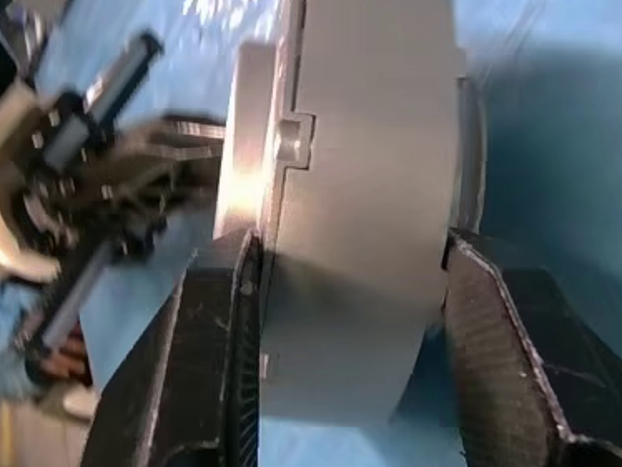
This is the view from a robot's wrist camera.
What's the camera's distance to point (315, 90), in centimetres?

Looks like 9.3 centimetres.

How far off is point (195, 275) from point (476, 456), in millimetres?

I'd say 41 millimetres.

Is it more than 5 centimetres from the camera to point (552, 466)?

yes

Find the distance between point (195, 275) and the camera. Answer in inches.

It's roughly 3.1 inches from the lens.

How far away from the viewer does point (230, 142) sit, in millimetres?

I'd say 104 millimetres.

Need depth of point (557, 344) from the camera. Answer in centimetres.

It's about 7.0 centimetres away.

